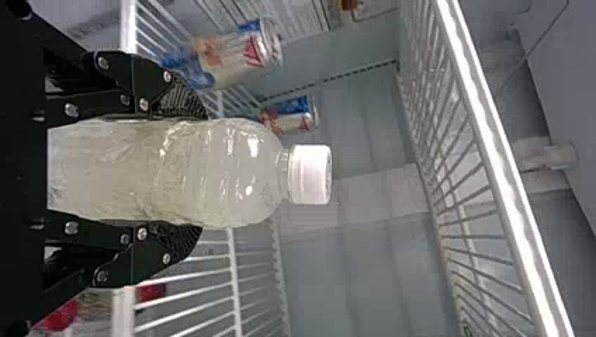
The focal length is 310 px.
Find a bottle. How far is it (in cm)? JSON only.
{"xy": [205, 173], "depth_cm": 14.0}
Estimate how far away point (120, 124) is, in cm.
14.6
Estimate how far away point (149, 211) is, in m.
0.147
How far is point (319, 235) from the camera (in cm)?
54.6
